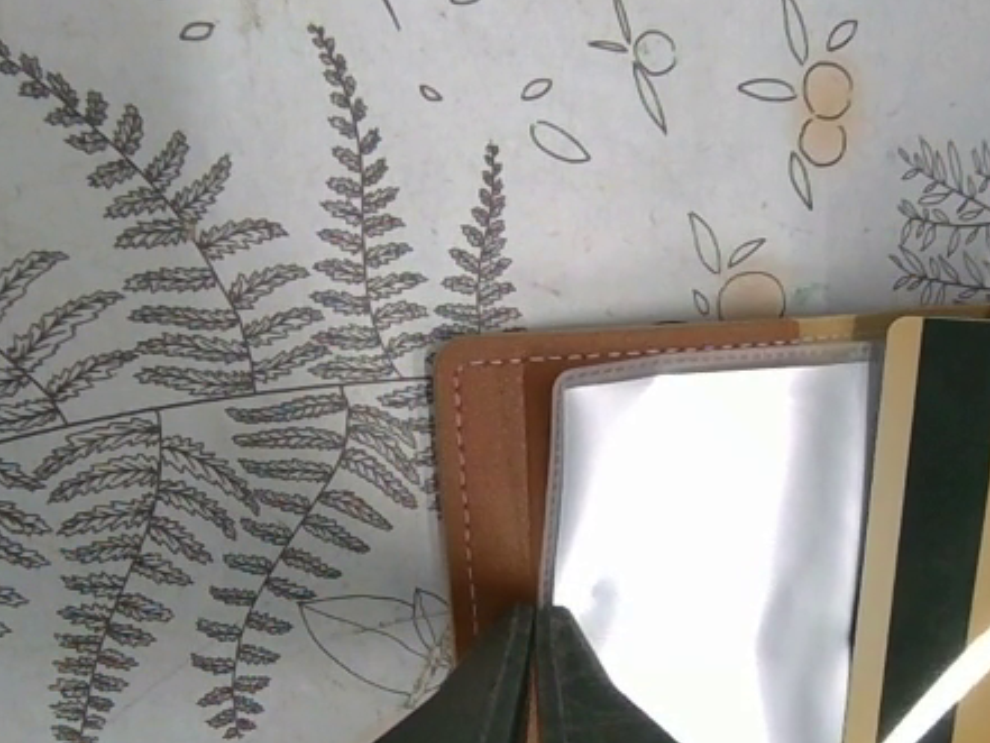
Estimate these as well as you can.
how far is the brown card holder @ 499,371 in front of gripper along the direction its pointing Looks like 26 mm.
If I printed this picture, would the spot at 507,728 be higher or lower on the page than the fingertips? In the picture, the spot at 507,728 appears lower than the fingertips.
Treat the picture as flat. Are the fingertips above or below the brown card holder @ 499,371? The fingertips appear below the brown card holder @ 499,371 in the picture.
